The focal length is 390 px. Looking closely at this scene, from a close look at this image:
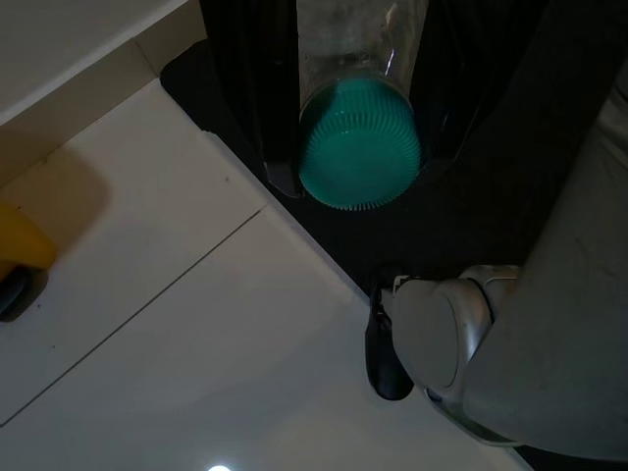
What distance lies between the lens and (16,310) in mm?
552

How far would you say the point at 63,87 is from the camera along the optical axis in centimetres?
55.7

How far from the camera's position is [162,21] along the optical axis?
0.604m

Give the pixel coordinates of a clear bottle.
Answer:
[360,39]

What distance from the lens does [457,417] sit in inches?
9.80

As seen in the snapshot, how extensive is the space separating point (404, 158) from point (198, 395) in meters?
0.527

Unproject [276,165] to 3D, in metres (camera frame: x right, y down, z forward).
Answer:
(-0.008, -0.016, 0.083)

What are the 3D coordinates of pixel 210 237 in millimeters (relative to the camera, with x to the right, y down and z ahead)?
(-161, -4, 598)

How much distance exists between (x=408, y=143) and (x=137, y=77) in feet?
2.273

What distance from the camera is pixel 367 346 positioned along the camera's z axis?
1.816 feet

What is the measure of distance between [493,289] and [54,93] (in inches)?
24.73

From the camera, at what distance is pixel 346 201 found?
9.0cm

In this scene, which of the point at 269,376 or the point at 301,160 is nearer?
the point at 301,160

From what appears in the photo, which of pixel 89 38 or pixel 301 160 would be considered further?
pixel 89 38

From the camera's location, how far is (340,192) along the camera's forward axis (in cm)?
8.8

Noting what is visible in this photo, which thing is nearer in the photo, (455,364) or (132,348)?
(455,364)

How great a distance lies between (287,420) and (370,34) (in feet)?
1.706

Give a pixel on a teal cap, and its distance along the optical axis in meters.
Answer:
[360, 149], 0.080 meters

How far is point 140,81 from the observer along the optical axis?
0.654m
